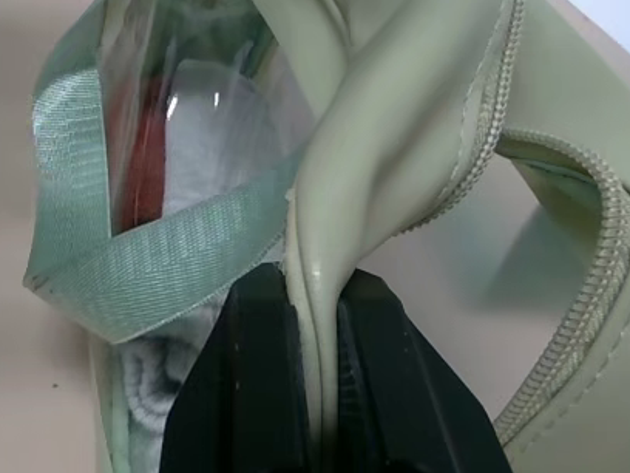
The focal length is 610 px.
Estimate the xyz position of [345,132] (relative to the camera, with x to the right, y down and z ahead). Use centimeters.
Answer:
(0.4, -1.5, 8.6)

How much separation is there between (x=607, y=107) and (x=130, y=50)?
13.9 cm

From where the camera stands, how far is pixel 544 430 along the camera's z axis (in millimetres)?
90

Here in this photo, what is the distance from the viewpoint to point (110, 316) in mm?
131

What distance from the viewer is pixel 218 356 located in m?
0.072

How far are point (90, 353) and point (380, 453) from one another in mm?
170

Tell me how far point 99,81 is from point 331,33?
9.0 cm

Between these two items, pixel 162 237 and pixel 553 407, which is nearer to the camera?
pixel 553 407

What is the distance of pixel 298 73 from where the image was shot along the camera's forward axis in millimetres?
128

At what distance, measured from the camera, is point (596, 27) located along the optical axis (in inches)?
28.27

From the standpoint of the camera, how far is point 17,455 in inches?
7.04

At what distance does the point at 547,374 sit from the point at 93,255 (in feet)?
0.307

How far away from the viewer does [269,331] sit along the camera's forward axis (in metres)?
0.072

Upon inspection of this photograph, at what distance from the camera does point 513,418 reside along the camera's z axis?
9.1 cm

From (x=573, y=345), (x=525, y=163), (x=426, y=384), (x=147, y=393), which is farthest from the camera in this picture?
(x=147, y=393)

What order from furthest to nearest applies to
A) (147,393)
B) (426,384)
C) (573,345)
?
(147,393), (573,345), (426,384)

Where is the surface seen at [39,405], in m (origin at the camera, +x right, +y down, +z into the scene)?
(-0.090, 0.055, 0.191)

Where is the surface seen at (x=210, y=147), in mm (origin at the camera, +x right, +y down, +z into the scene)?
(-35, -29, 198)

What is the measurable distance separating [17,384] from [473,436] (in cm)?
17.2

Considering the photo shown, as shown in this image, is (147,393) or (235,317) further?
(147,393)

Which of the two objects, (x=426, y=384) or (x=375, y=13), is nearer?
(x=426, y=384)

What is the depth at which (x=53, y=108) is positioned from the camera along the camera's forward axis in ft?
0.575
